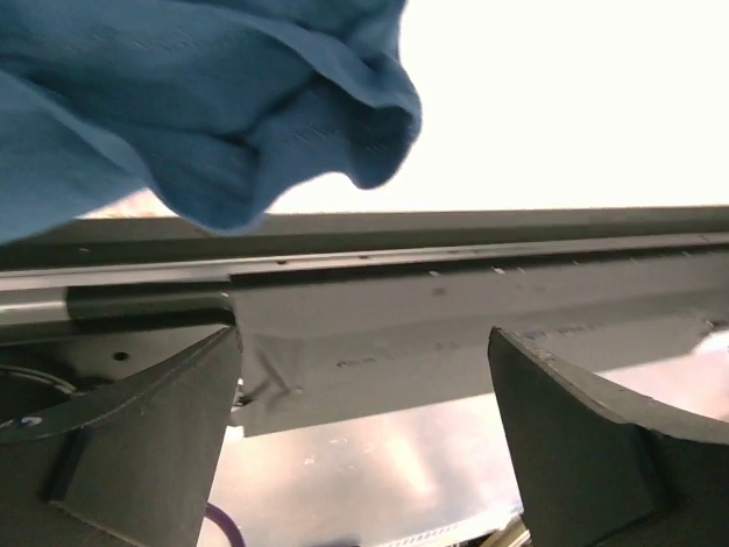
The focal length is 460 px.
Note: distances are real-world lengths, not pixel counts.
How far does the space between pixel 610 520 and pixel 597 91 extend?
17.2 centimetres

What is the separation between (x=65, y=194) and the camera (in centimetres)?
13.7

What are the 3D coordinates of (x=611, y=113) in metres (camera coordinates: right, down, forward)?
(0.108, -0.070, 0.198)

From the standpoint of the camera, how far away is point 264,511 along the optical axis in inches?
15.01

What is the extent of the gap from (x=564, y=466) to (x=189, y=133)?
0.136 m

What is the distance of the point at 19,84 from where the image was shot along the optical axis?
0.381 ft

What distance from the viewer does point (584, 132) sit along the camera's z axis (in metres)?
0.200

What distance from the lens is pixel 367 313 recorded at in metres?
0.239

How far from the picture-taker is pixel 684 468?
0.056 metres

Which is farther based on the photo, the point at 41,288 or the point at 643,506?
the point at 41,288

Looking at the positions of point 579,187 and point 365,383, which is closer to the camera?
point 579,187

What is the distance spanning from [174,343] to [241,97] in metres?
0.120

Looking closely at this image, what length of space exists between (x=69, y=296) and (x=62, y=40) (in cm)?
10.3

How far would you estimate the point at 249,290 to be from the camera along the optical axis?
0.671ft

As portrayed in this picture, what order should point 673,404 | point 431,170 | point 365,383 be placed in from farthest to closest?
point 673,404 > point 365,383 > point 431,170

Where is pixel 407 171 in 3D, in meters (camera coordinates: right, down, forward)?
(0.017, -0.042, 0.188)

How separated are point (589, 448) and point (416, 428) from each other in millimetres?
289

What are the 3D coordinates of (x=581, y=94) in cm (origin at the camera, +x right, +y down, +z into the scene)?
(8.9, -7.3, 18.6)

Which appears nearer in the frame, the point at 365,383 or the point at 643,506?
the point at 643,506

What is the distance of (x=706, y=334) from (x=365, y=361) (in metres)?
0.345

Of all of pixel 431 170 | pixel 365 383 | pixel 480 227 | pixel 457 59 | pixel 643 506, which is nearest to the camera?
pixel 643 506

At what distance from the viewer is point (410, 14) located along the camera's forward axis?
5.68 inches

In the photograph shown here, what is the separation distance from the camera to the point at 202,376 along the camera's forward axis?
113mm
